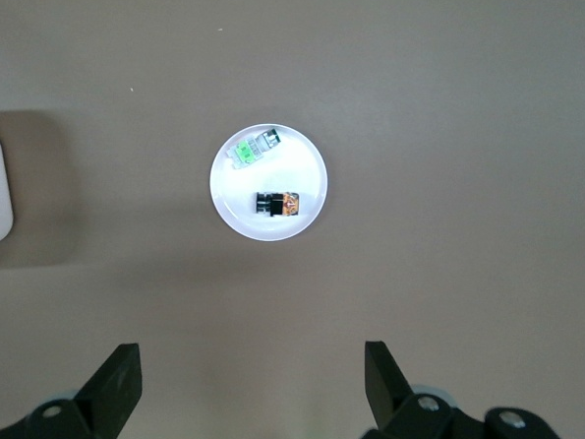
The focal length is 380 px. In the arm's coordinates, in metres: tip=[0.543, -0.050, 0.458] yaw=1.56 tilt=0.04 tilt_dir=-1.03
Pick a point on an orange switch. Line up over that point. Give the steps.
Orange switch: pixel (279, 204)
Spot straight below the gripper: (278, 210)
Offset right in the picture ≈ 0.002 m
Offset up in the picture ≈ 0.009 m
Picture right, in the arm's axes = (cos(yaw), sin(yaw)) = (cos(1.56), sin(1.56)) = (0.011, 1.000)
Picture up, in the arm's axes = (-sin(yaw), cos(yaw)) = (-1.000, 0.011)
Move = offset right × picture right + offset up × picture up = 0.002 × (0.011, 1.000) + 0.009 × (-1.000, 0.011) = (-0.009, 0.002) m
Goal = tip + move = (0.543, -0.050) + (-0.009, 0.002) = (0.534, -0.048) m
Distance to move = √((-0.009)² + 0.002²) = 0.009 m
Lined up before moving (within 0.02 m)? 0.009 < 0.02, so yes
